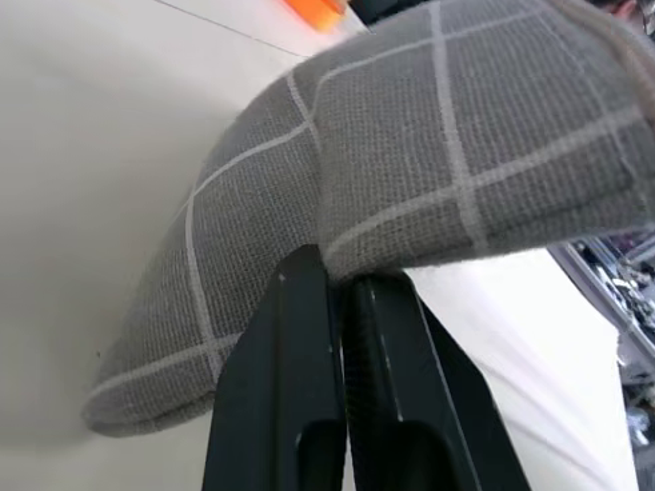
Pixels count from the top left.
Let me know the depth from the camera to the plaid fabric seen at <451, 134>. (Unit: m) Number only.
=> 0.084
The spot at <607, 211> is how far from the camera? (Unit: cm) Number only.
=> 7.1
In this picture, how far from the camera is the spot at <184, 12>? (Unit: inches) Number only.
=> 13.0
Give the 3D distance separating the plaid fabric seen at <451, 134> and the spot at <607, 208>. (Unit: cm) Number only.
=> 2.5
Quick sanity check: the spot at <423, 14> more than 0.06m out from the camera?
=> yep
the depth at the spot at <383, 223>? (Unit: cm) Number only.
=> 8.0
